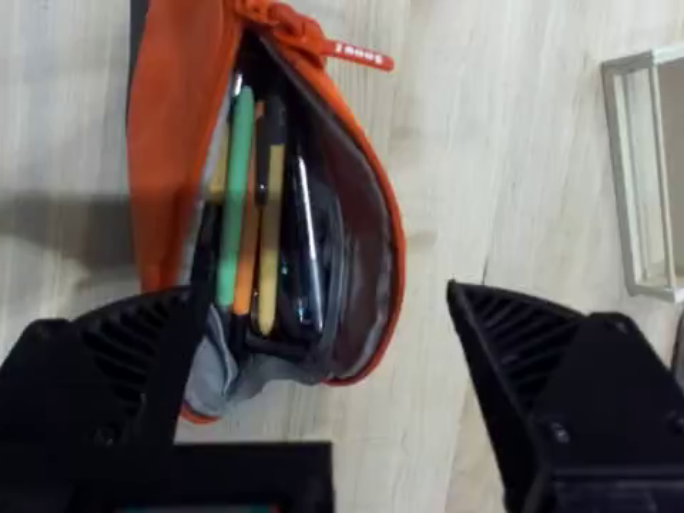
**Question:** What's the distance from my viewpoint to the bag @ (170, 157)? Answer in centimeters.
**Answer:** Estimated at 22.4 centimeters.

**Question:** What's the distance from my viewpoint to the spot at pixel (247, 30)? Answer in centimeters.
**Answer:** Estimated at 22.5 centimeters.

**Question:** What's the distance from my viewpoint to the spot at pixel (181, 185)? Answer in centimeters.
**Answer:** Estimated at 21.7 centimeters.

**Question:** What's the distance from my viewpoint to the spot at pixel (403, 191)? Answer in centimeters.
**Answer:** Estimated at 34.8 centimeters.

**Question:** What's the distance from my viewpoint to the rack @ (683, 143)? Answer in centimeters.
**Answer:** Estimated at 38.7 centimeters.

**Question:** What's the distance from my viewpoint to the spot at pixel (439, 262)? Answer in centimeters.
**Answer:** Estimated at 36.6 centimeters.

